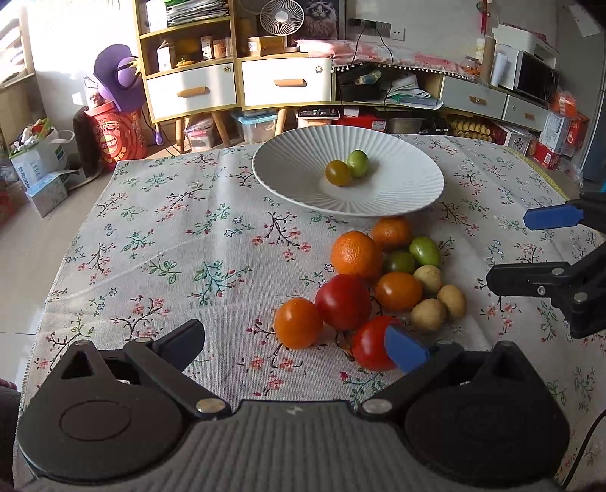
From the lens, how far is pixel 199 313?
0.206m

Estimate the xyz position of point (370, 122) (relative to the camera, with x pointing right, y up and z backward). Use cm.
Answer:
(34.1, 60.6, -112.2)

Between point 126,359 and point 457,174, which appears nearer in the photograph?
point 126,359

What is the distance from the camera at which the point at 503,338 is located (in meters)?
0.176

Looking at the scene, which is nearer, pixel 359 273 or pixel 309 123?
pixel 359 273

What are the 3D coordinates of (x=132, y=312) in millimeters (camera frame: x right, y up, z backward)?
(-135, -45, -204)

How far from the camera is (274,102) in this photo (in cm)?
101.3

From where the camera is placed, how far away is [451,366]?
7.8 cm

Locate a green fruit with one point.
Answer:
(358, 163)

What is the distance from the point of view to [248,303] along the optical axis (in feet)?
0.697

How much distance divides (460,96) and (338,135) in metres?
1.166

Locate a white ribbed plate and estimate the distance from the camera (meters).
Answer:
[273,182], 0.269 meters

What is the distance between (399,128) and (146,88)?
113.4 centimetres

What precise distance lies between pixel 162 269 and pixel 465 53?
69.54 inches

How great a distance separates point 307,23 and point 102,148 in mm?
1105

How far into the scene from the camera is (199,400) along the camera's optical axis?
0.208ft

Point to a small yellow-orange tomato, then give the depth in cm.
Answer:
[338, 172], 29.8 cm

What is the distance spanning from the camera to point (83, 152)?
94.3 cm

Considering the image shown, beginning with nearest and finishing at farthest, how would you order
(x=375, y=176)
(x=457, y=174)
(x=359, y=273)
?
(x=359, y=273) → (x=375, y=176) → (x=457, y=174)

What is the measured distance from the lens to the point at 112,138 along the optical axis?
98.6cm

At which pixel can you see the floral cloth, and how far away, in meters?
(171, 235), 0.266 meters
